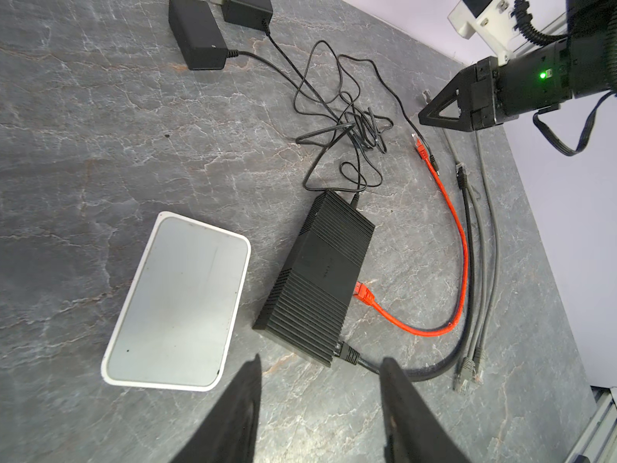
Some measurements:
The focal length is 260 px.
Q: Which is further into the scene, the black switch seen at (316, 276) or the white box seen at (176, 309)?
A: The black switch.
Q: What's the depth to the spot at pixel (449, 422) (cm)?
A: 29.9 cm.
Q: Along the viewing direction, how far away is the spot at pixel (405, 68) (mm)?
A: 448 mm.
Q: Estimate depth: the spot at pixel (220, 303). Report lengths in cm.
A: 19.5 cm.
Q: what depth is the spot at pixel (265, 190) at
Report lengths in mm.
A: 257 mm.
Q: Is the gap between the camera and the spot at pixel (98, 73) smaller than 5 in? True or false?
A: False.
